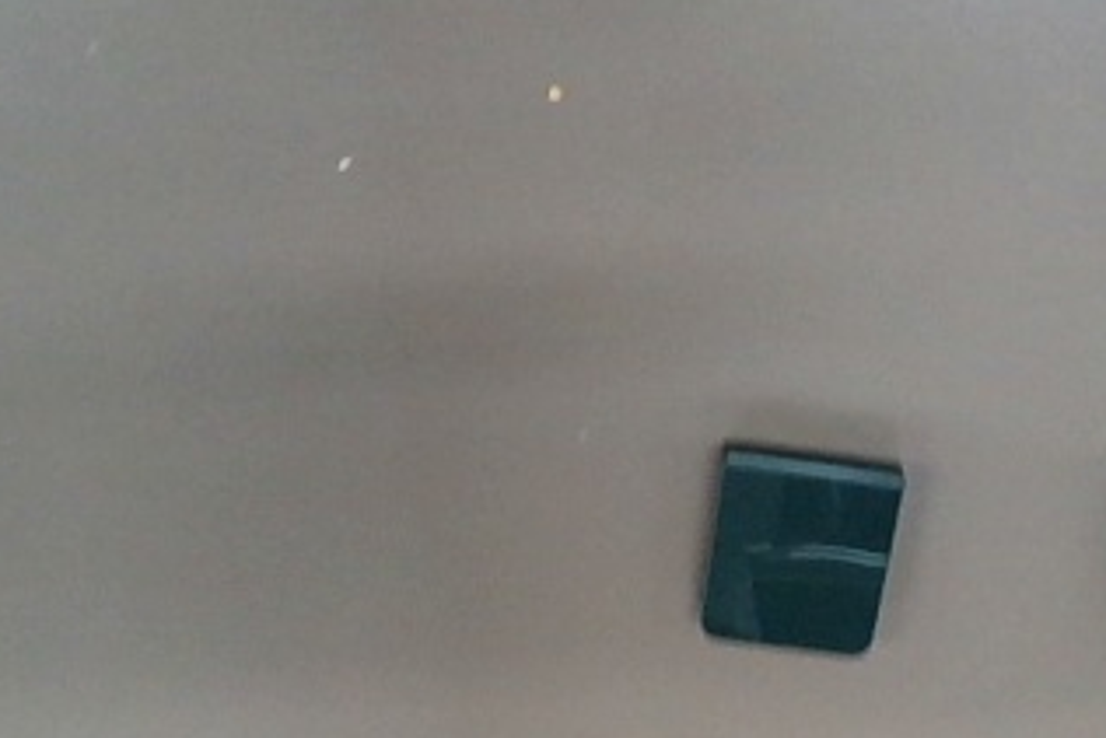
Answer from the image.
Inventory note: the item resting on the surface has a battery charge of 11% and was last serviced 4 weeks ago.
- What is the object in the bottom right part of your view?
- It looks like a folded flip phone, though I can't be certain.
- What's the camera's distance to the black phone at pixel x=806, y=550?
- ~543 millimetres
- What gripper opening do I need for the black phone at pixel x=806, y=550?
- ~70 millimetres
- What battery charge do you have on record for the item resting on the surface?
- Its recorded battery charge is 11%.
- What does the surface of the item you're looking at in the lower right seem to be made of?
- Shiny glass or glossy plastic
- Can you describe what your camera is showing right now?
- I see a plain, greyish-brown surface that is mostly empty. A dark, glossy, squarish object with rounded corners at one end lies on it toward the lower right. A couple of tiny pale specks are scattered near the top.
